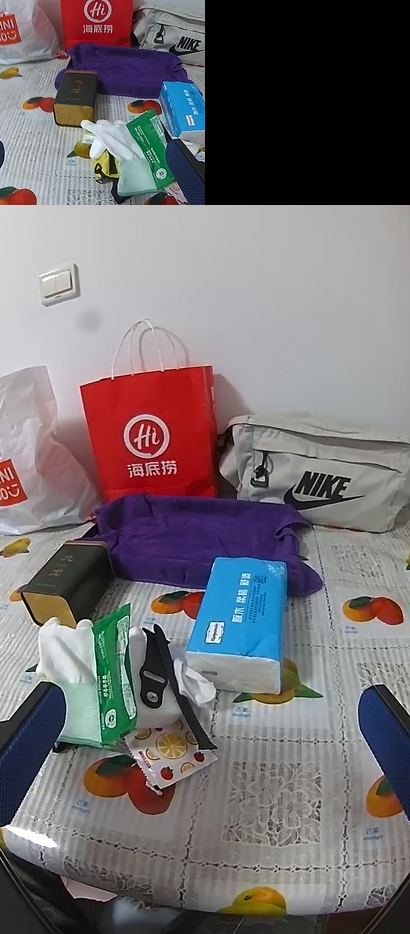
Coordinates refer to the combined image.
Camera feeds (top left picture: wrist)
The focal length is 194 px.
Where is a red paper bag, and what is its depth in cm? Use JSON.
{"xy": [96, 8], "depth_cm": 57.1}
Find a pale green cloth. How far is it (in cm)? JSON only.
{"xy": [134, 176], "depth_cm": 26.1}
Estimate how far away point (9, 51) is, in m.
0.558
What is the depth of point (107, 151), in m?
0.295
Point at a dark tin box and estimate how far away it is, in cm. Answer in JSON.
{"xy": [76, 97], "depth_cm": 37.3}
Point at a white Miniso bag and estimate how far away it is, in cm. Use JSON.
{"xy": [10, 14], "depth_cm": 47.9}
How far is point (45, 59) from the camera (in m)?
0.625
